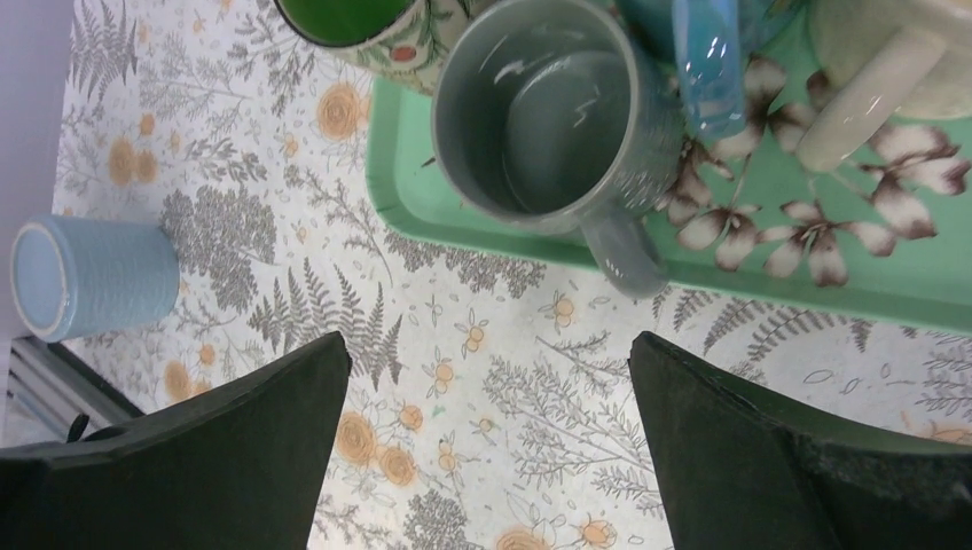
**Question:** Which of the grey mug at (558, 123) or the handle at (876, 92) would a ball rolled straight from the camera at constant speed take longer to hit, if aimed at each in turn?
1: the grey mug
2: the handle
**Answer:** 1

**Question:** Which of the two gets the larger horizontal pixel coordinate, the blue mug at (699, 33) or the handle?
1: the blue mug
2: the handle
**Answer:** 2

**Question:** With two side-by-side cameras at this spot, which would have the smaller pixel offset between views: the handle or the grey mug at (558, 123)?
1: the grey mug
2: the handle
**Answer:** 1

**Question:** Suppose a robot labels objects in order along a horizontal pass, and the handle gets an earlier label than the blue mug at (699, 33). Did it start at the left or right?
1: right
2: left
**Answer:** 1

